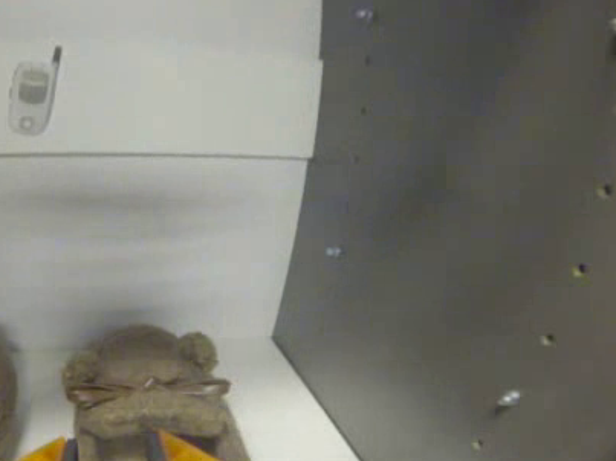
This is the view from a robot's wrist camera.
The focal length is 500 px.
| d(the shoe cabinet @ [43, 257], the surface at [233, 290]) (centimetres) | 13.2 |
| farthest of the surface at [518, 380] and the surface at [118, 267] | surface at [118, 267] |
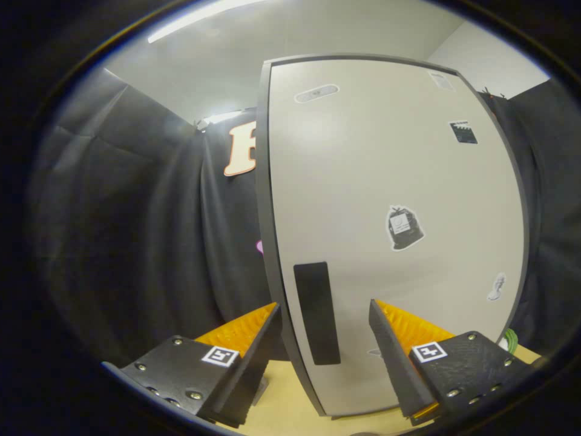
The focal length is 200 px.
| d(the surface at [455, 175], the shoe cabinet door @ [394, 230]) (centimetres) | 11.1 |
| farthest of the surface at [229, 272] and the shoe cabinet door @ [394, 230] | surface at [229, 272] |
